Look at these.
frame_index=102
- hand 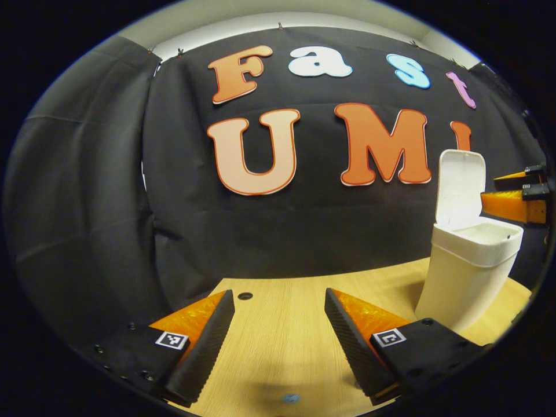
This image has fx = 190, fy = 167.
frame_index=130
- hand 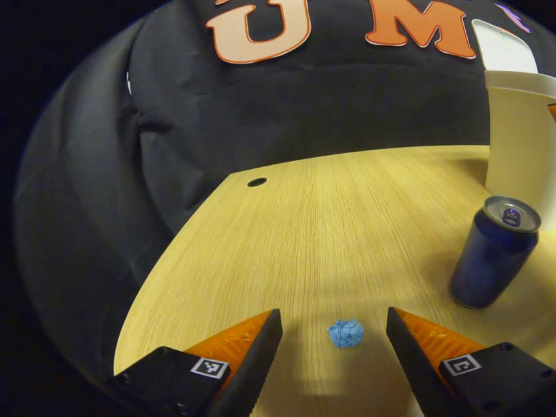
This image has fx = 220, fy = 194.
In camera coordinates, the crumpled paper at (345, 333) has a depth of 131 millimetres.
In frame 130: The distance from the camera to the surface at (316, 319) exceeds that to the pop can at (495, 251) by 85 millimetres.
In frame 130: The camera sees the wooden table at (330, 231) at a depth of 281 millimetres.
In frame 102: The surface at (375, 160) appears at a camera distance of 504 millimetres.
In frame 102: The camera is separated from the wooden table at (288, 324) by 382 millimetres.
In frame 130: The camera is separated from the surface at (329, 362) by 126 millimetres.
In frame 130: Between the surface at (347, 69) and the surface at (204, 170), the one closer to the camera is the surface at (347, 69).
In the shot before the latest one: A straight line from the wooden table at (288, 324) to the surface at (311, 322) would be 57 millimetres long.
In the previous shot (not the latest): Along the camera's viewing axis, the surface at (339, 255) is 596 millimetres out.
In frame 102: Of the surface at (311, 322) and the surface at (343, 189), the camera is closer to the surface at (311, 322).
